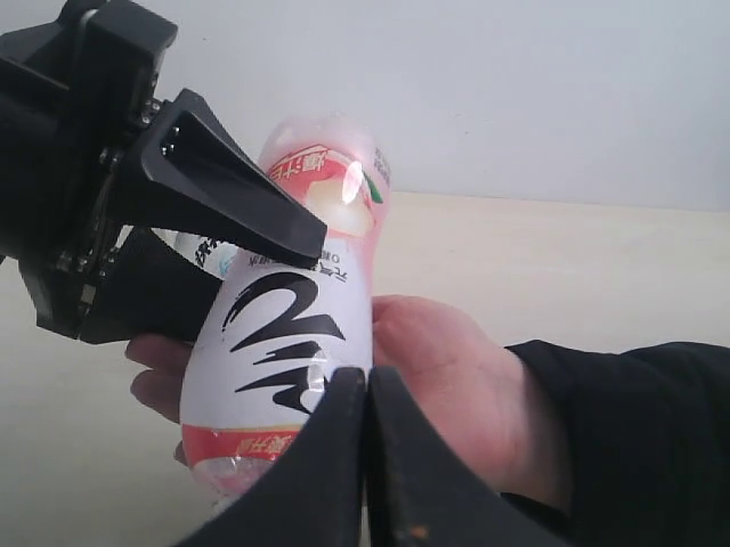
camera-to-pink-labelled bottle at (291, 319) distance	0.162 meters
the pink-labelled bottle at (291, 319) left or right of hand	left
